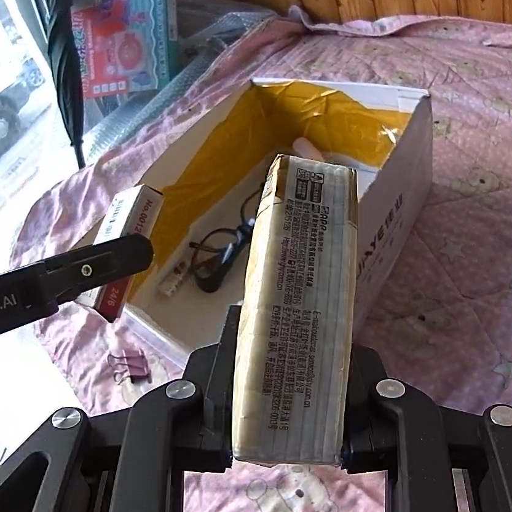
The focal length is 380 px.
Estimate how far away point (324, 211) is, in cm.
8.9
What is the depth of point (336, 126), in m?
0.403
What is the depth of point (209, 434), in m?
0.069
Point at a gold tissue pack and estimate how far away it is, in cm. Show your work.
Position in the image: (297, 315)
Edge pixels: (241, 307), (353, 317)
Span in the image = sqrt((353 - 241)^2 + (317 - 307)^2) = 112 px
True span ≈ 2.4 cm
Depth = focal length * true span / span in the image = 380 * 2.4 / 112 = 8.1 cm
